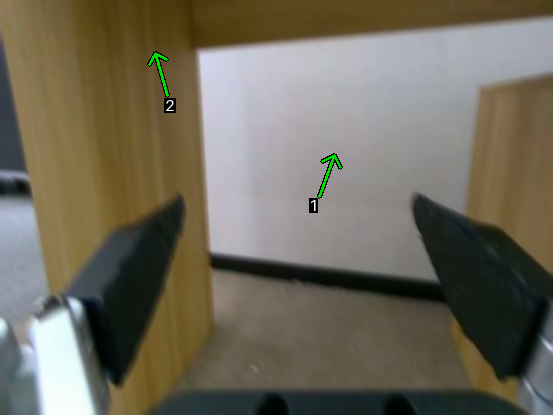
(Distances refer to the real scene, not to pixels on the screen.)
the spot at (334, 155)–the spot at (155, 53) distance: 55 cm.
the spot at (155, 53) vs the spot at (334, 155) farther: The spot at (334, 155).
